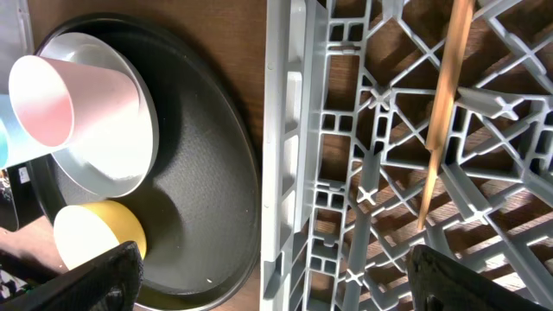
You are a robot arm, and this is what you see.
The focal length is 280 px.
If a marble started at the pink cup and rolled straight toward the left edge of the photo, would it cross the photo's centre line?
no
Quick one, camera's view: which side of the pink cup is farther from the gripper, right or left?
left
